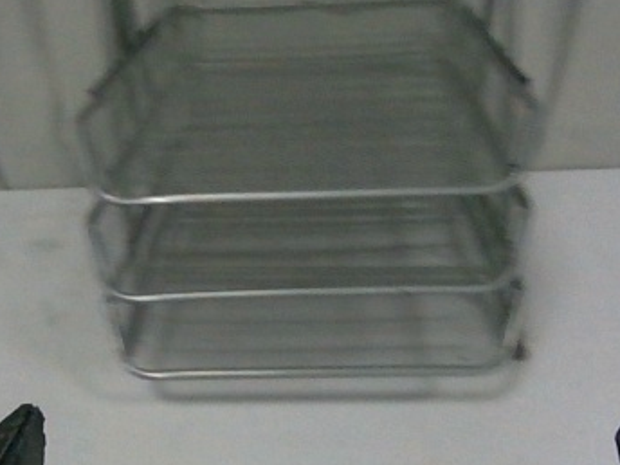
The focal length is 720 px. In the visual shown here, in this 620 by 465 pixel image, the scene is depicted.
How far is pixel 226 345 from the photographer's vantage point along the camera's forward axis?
526mm

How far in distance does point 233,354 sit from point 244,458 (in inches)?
3.85

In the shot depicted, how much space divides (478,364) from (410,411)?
6.7cm

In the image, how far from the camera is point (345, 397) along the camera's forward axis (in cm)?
48.1

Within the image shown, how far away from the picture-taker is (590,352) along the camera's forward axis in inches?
20.37

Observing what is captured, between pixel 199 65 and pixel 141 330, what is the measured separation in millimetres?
277

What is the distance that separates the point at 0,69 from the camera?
670 millimetres

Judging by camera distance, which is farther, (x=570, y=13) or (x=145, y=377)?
(x=570, y=13)

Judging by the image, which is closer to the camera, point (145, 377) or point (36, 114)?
point (145, 377)

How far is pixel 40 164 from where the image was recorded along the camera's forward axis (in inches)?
28.85

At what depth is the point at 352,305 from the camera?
1.851 ft

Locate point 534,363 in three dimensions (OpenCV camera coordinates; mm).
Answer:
(154, 91, 508)

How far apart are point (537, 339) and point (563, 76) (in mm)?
290

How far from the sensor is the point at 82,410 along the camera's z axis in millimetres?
473

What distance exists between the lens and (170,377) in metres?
0.473

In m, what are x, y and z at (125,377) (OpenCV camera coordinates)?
(-0.131, 0.103, 0.498)

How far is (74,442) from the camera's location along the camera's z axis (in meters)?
0.448

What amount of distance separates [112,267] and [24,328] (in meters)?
0.162

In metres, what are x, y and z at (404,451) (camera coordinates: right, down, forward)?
(0.057, 0.134, 0.441)

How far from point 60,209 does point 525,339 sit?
1.500ft
